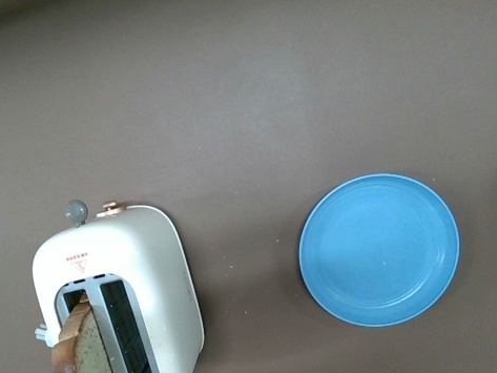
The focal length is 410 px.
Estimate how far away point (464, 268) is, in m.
0.53
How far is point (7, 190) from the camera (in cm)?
57.1
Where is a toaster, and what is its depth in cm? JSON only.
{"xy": [123, 258], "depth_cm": 40.6}
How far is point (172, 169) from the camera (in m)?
0.54
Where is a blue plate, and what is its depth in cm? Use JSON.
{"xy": [380, 237], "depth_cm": 53.0}
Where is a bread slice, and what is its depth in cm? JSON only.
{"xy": [81, 364], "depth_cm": 36.7}
